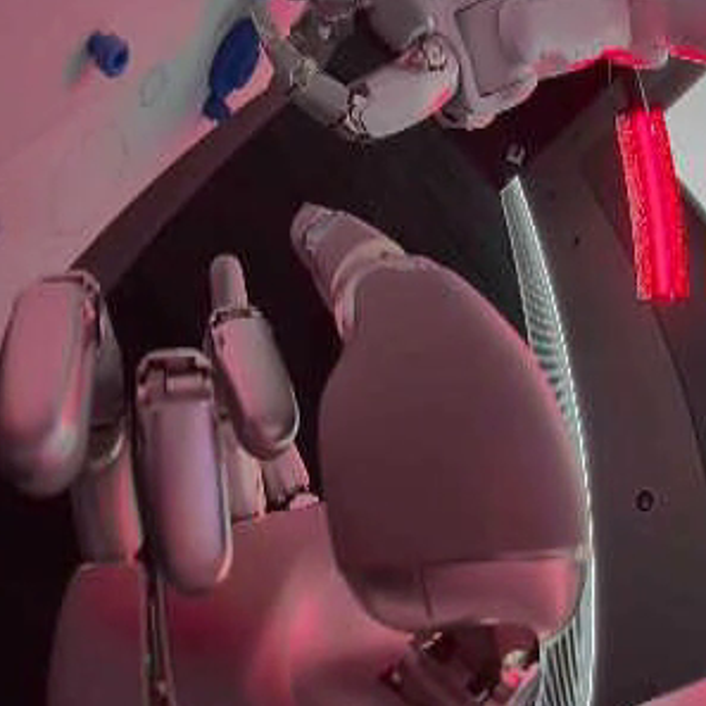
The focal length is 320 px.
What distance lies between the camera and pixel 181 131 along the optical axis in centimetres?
21.9

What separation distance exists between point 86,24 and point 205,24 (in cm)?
10.9

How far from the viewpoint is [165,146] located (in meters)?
0.207

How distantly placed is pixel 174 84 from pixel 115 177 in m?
0.065

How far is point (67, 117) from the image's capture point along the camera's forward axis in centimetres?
8.9

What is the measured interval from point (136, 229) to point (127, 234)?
0.054 ft

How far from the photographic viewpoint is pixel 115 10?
0.077 m

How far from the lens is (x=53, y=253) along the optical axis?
13.5cm

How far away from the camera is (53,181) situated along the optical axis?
0.104 m

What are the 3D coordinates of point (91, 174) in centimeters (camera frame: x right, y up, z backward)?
(-14.9, 8.0, -13.4)

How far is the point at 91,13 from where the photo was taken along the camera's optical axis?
6.6cm

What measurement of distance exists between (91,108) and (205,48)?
4.24 inches

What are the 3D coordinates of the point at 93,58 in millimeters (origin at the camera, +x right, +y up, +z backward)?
(-109, 99, -84)

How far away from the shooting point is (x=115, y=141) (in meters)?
0.139

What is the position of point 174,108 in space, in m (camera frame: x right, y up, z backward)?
(-0.129, 0.143, -0.184)

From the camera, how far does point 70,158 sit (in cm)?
10.7
